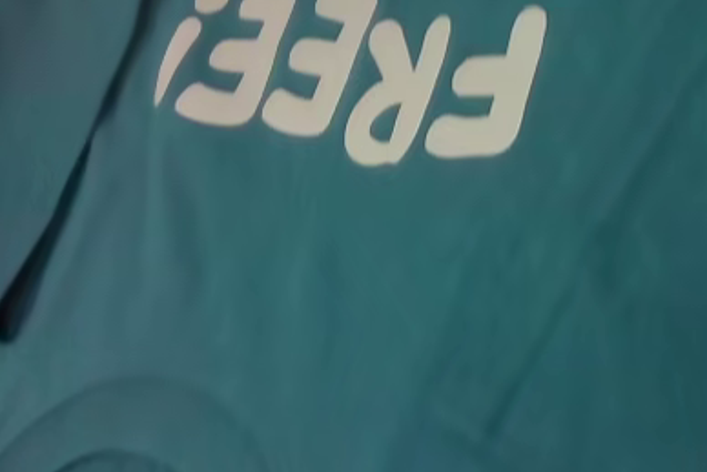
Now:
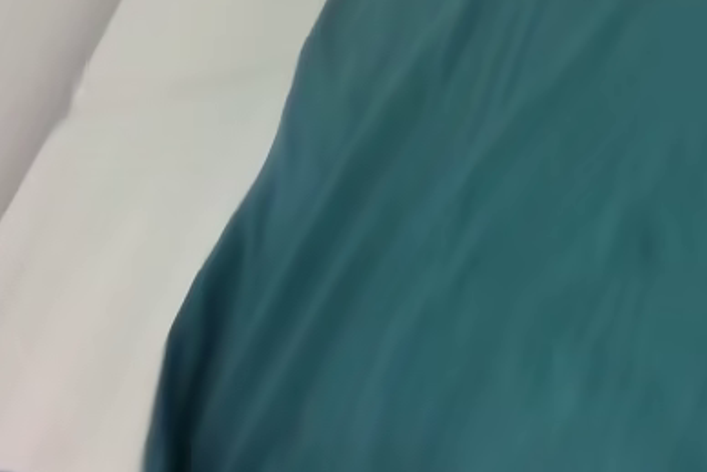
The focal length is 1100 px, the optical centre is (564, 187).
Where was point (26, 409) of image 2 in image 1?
out of view
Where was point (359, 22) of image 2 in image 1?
out of view
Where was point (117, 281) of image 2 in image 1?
out of view
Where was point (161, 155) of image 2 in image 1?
out of view
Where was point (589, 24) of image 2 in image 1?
out of view
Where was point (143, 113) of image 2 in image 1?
out of view
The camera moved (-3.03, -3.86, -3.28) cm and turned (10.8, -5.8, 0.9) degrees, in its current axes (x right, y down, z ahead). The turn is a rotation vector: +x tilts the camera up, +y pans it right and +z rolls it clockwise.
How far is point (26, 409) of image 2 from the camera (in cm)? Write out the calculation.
In image 1: out of view, so can't triangulate
Estimated depth ≈ 65.0 cm
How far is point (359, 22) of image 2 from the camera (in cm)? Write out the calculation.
In image 1: out of view, so can't triangulate
Estimated depth ≈ 63.3 cm
